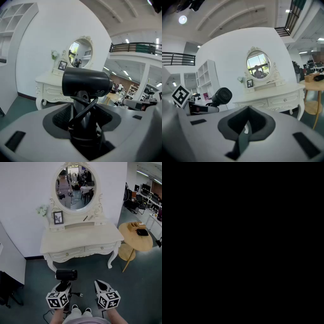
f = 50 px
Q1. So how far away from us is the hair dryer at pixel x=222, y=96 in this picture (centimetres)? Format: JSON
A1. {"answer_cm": 17.4}

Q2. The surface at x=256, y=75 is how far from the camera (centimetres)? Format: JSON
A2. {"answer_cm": 90.5}

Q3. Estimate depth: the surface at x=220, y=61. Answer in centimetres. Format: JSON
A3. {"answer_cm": 126.6}

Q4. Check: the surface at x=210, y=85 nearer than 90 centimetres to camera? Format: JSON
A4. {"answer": false}

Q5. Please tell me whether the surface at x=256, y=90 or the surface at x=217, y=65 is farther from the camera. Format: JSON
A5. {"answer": "surface at x=217, y=65"}

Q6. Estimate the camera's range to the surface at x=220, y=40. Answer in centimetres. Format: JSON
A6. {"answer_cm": 121.8}

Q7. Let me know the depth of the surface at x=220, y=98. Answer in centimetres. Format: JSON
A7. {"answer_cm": 16.7}

